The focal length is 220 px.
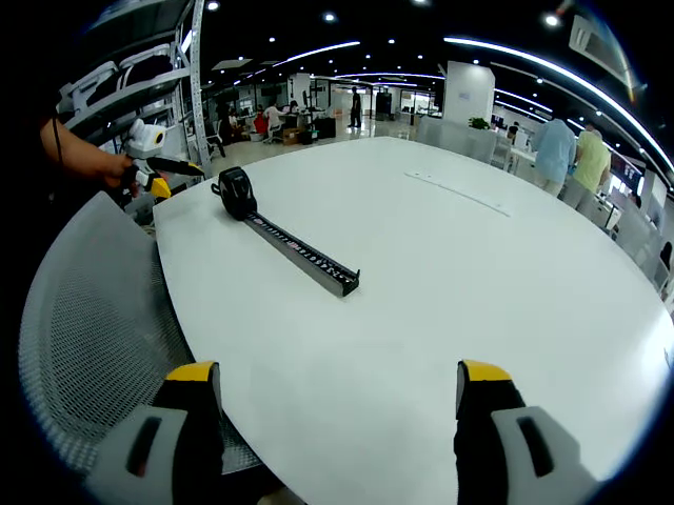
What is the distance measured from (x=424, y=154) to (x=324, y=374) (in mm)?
905

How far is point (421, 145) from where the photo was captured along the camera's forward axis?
3.161 feet

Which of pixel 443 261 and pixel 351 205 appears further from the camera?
pixel 351 205

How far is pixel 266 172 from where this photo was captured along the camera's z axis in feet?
1.909

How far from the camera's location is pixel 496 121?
12.220ft

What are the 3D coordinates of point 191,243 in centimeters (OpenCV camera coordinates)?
(-25.3, -2.9, 31.7)

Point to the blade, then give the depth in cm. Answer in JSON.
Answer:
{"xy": [303, 254], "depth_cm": 27.0}

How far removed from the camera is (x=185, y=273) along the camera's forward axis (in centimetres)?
26.3

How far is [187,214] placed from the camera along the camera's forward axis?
0.405 meters

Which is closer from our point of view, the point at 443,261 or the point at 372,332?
the point at 372,332

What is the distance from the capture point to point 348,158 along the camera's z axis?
2.212ft

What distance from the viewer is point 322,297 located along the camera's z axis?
0.237 meters

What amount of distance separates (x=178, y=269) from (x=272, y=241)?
0.503ft

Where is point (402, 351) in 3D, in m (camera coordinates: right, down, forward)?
(0.057, 0.084, 0.186)

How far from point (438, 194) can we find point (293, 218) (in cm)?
33.2

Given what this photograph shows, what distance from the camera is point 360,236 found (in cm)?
32.4

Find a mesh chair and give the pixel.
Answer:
(96, 317)

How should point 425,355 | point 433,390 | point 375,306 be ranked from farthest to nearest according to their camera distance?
1. point 375,306
2. point 425,355
3. point 433,390

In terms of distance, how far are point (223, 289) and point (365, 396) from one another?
7.77 inches
